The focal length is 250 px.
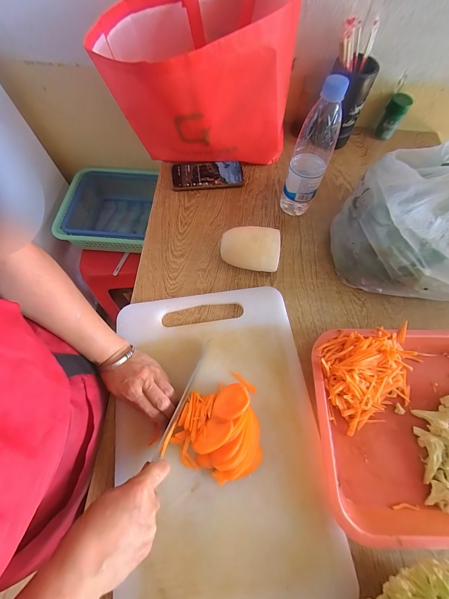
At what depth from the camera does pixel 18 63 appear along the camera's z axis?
0.627m

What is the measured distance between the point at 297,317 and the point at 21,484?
0.411 m

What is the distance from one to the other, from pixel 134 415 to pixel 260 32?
0.642 m

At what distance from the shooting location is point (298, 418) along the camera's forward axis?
37.8 centimetres

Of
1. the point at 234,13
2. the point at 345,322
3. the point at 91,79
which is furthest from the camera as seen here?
the point at 91,79

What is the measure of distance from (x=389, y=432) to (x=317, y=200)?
1.542 ft

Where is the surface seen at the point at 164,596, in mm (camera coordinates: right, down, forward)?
(-72, 356, 300)

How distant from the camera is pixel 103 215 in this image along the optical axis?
0.919 m

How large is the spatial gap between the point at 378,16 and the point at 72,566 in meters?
0.930

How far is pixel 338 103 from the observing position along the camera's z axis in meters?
0.373

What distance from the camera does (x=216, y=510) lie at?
0.336m

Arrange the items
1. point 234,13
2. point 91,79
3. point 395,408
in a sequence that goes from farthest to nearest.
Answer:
1. point 91,79
2. point 234,13
3. point 395,408

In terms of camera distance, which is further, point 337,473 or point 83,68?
point 83,68

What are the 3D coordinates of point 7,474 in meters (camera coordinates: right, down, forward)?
(-0.104, 0.084, 0.120)

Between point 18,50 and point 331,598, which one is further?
point 18,50

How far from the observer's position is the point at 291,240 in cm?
52.7

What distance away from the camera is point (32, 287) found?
0.291 m

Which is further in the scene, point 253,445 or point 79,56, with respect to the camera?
point 79,56

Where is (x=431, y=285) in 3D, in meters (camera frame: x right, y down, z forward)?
(0.312, -0.022, 0.378)

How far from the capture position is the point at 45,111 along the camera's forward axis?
0.735 m

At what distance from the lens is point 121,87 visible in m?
0.455

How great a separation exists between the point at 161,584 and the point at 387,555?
29.1 cm

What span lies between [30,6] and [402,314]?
1001mm
